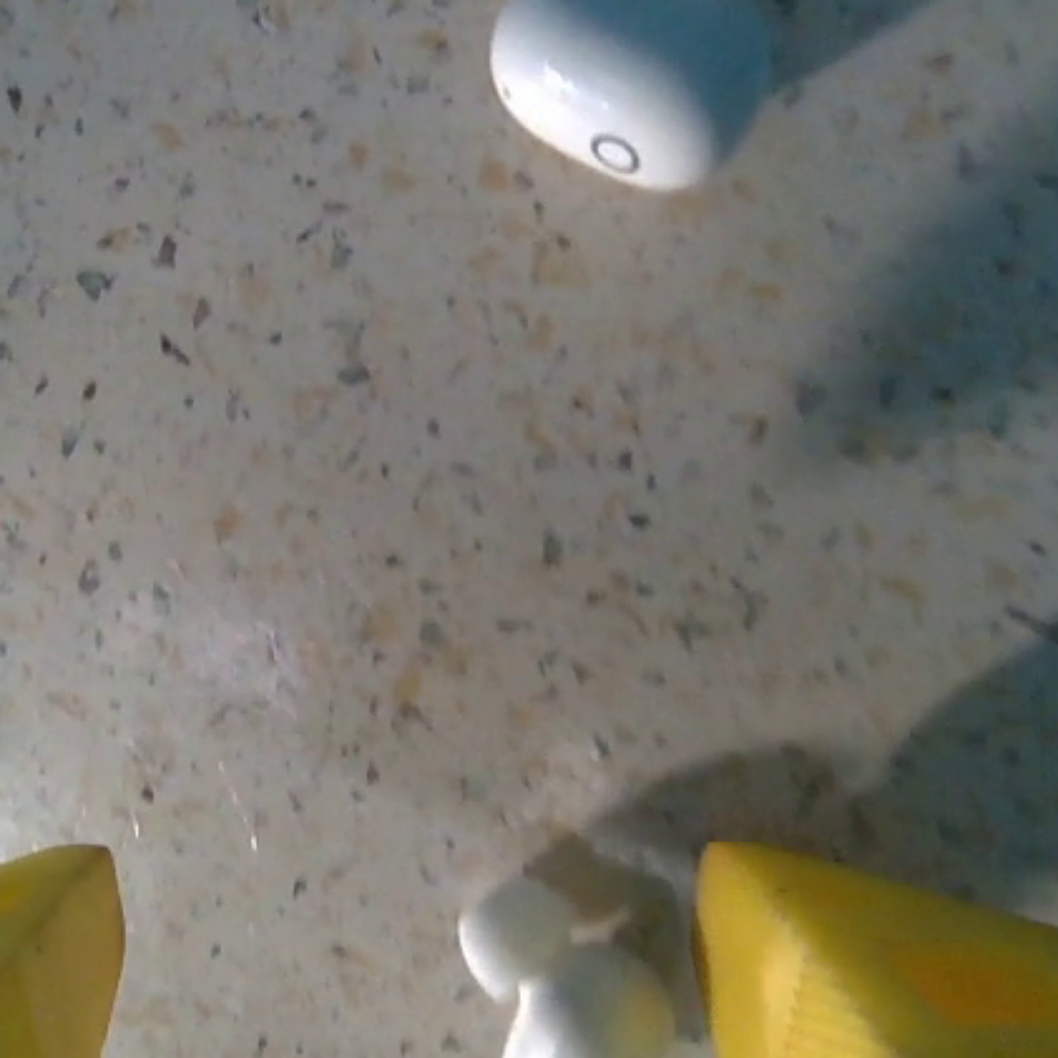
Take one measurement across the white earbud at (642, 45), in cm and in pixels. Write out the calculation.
True span ≈ 2.0 cm
Edge pixels: (507, 5), (767, 83)
Span in pixels = √((767 − 507)² + (83 − 5)²) = 271 px
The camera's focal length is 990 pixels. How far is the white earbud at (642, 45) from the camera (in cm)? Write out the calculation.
Distance = focal length × true span ÷ span in pixels = 990 × 2.0 ÷ 271 = 7.3 cm
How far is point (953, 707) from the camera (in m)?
0.086
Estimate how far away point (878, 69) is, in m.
0.077
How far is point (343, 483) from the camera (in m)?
0.102
